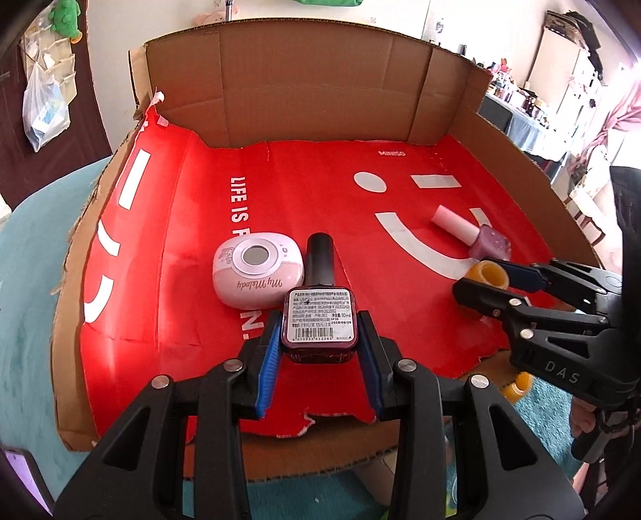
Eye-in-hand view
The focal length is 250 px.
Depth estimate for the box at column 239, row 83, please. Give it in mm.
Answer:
Around 180 mm.
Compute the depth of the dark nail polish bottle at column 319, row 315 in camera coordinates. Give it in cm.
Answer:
Around 11.0 cm.
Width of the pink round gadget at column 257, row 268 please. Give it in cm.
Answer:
Around 5.0 cm.
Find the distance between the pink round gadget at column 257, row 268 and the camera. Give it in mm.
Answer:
Around 124 mm.
